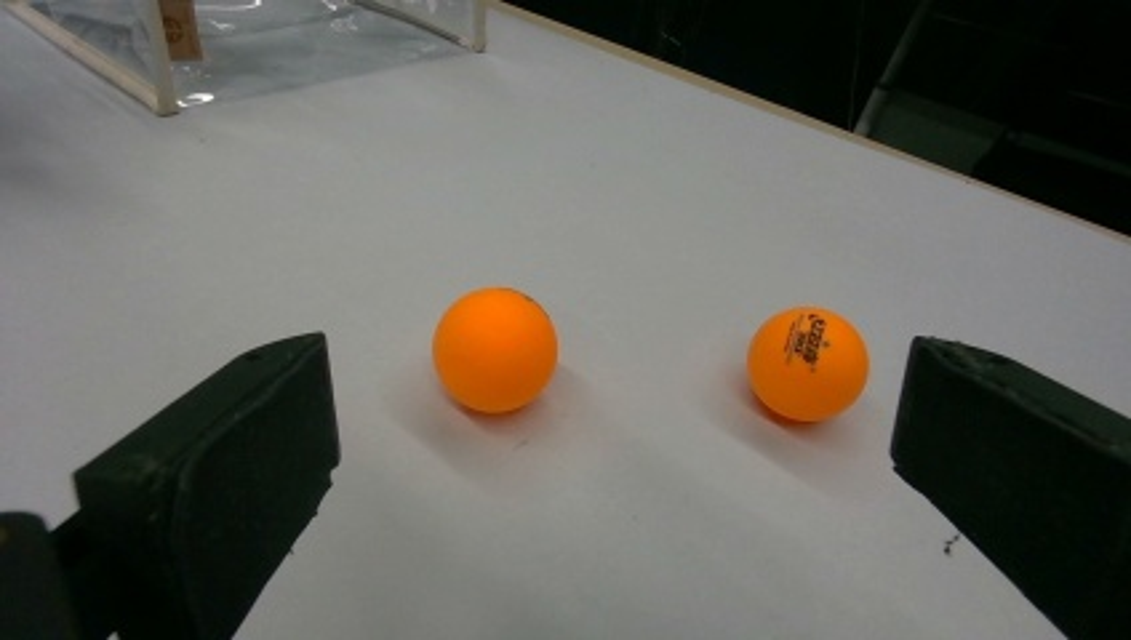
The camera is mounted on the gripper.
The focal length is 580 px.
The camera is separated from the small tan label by 31 cm.
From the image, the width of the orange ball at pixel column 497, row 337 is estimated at 4 cm.
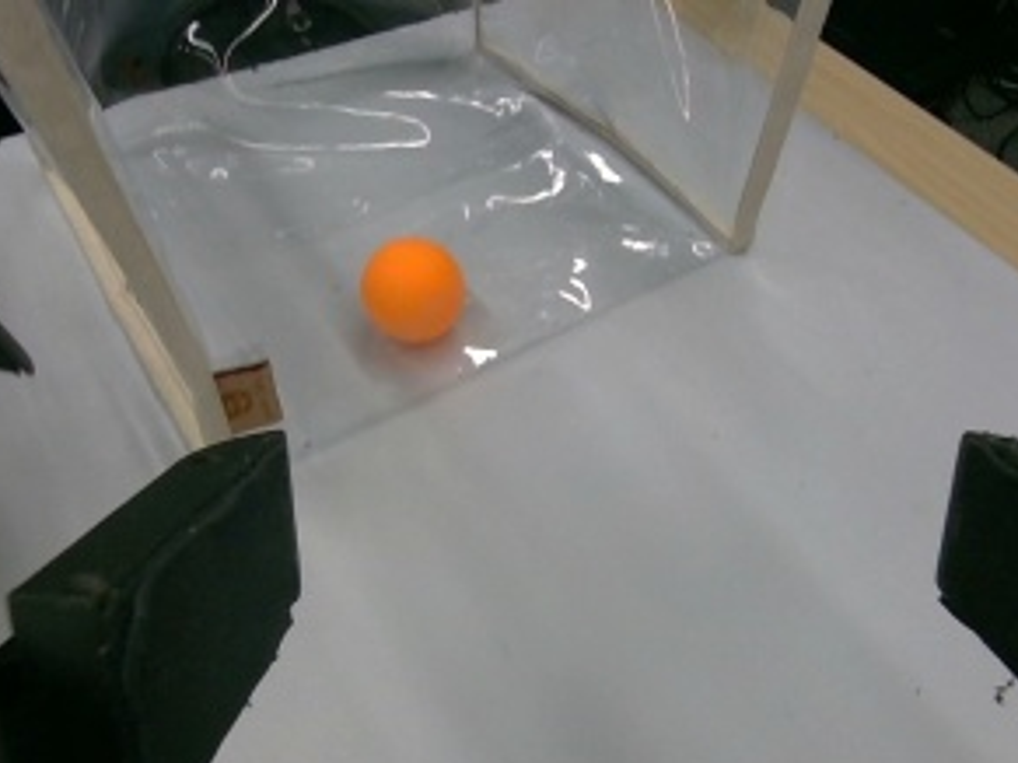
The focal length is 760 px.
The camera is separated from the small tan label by 23 cm.
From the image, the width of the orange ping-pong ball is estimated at 4 cm.
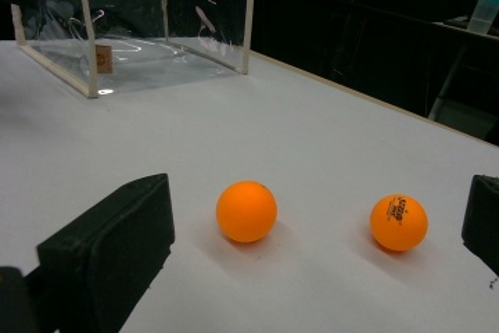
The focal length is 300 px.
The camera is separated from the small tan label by 33 cm.
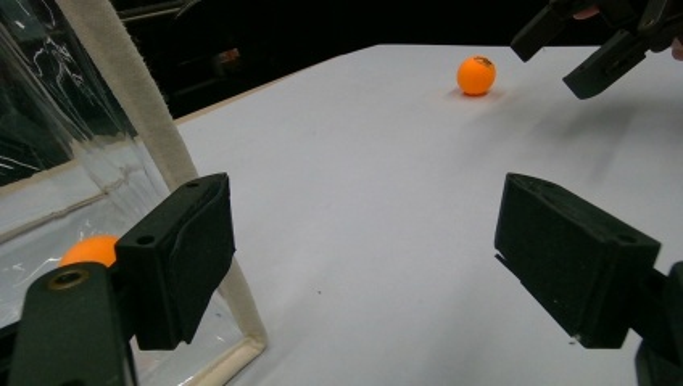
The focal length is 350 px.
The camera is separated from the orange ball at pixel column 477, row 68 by 37 cm.
